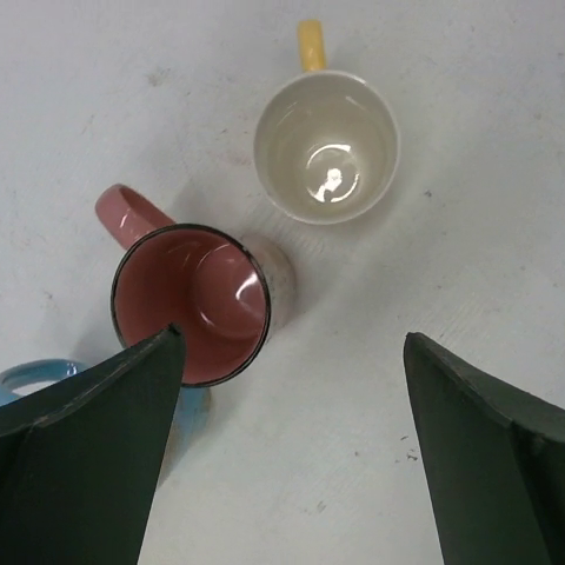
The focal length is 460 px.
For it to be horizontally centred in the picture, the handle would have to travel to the right.
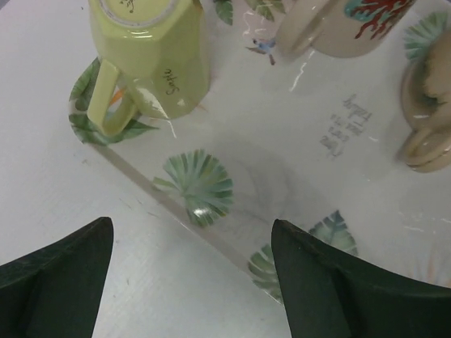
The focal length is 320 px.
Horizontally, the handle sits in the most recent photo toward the left.
